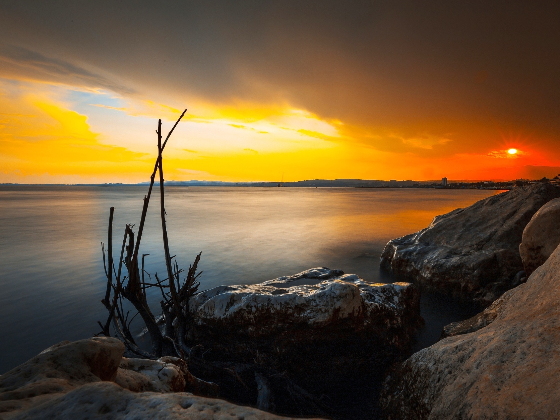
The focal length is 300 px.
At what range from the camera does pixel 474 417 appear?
6.55 feet

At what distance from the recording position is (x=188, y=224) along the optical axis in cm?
2287

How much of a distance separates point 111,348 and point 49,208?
41697 millimetres

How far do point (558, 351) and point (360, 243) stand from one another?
42.2 ft

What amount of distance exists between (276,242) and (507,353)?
1309cm

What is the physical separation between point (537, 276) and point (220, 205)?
4173 cm

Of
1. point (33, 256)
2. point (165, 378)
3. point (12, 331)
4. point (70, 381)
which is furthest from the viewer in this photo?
point (33, 256)

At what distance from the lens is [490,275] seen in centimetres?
620

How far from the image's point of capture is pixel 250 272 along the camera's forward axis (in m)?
10.1

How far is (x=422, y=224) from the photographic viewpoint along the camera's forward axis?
67.7 ft

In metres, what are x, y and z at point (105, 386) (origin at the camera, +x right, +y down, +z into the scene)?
(-0.95, 0.97, 1.69)

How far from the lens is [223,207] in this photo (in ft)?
130

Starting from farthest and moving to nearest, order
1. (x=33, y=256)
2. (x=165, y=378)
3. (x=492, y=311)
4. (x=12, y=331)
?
1. (x=33, y=256)
2. (x=12, y=331)
3. (x=492, y=311)
4. (x=165, y=378)

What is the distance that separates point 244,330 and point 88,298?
5923 mm

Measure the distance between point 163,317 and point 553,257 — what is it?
5831 millimetres

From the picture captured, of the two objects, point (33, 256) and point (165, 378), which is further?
point (33, 256)

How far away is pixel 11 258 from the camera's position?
39.8ft

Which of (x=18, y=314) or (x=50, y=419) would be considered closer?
(x=50, y=419)

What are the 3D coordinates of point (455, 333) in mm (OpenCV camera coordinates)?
(2368, 1656, 4021)

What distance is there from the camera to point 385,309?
15.3ft

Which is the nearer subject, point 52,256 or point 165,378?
point 165,378

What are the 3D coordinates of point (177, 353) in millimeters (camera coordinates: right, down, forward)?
(-1366, 1920, 4111)

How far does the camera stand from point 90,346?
2262mm
